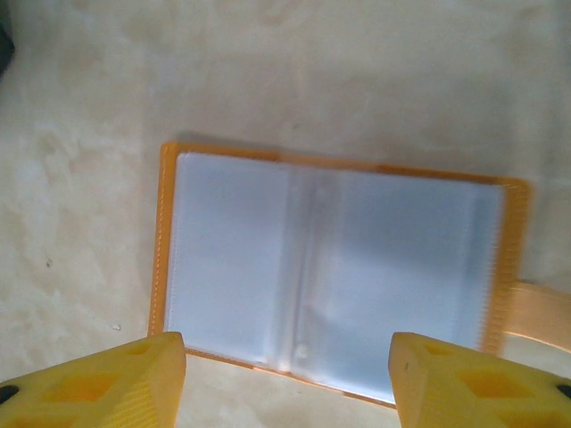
Question: how much further does the gripper need to advance to be level with the tan strap at (540, 316)
Answer: 1.4 inches

Question: How far past the fingertips, in the pointing direction, is the holder at (330, 276)?
Answer: 2.2 inches

Question: Is the tan strap at (540, 316) positioned to the left or right of the gripper in this frame?
Answer: right

